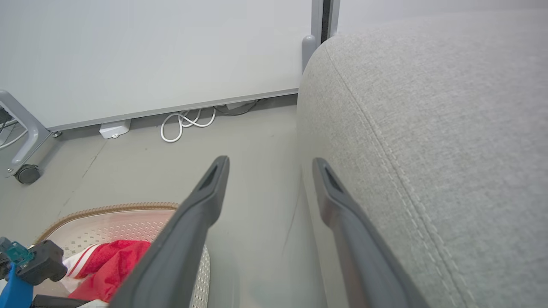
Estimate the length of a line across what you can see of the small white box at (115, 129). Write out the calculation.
Physical span ~ 9.8 cm
Endpoints: (100, 132), (129, 127)
Apparent span = sqrt((129 - 100)**2 + (132 - 127)**2) = 29 px
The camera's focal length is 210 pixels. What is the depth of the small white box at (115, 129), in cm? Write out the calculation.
Depth = focal length * physical span / apparent span = 210 * 9.8 / 29 = 71.0 cm
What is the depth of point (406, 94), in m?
0.173
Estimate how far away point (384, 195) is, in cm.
14.2
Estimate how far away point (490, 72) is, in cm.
16.1
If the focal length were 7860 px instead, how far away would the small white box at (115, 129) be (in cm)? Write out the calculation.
Depth = focal length * physical span / apparent span = 7860 * 9.8 / 29 = 2656.1 cm
